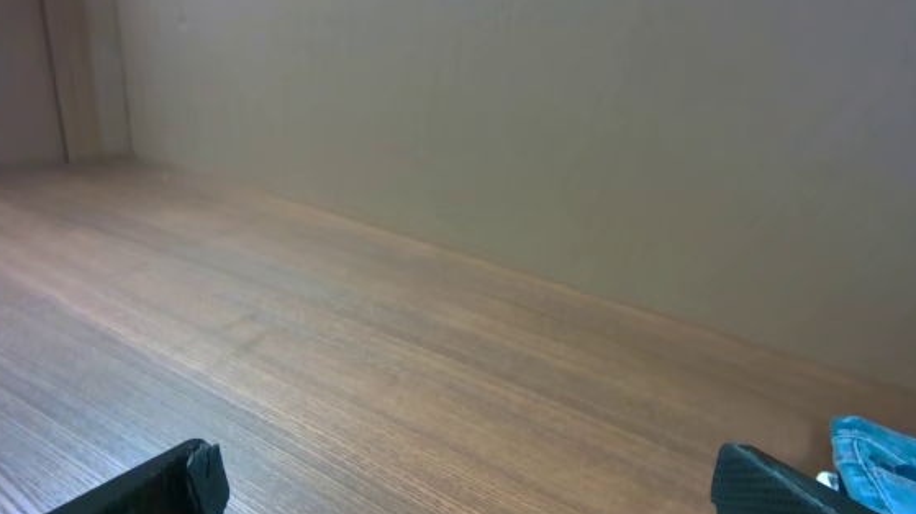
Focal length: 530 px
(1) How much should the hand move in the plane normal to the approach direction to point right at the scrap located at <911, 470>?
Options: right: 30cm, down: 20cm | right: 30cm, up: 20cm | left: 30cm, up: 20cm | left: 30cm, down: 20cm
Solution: right: 30cm, down: 20cm
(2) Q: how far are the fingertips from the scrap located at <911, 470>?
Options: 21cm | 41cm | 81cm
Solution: 41cm
